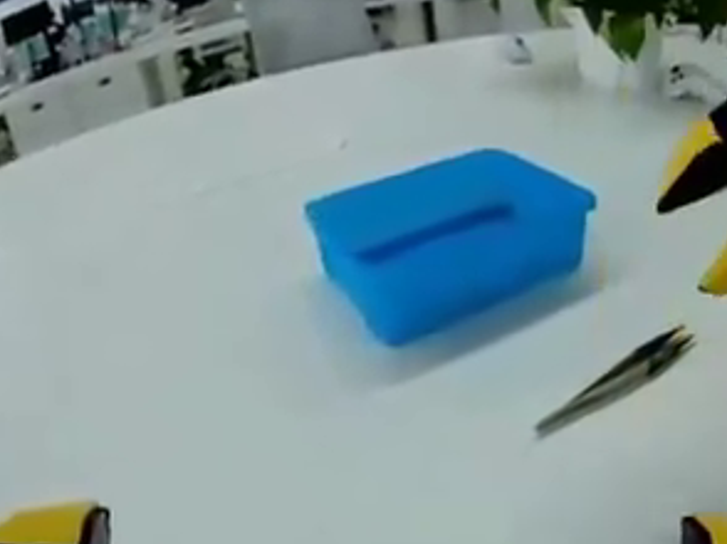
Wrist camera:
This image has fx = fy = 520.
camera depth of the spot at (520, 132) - 57.2 cm
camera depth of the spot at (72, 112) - 219.6 cm
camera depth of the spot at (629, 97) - 65.0 cm
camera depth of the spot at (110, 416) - 28.9 cm
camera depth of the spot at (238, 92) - 96.0 cm
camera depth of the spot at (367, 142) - 60.5 cm
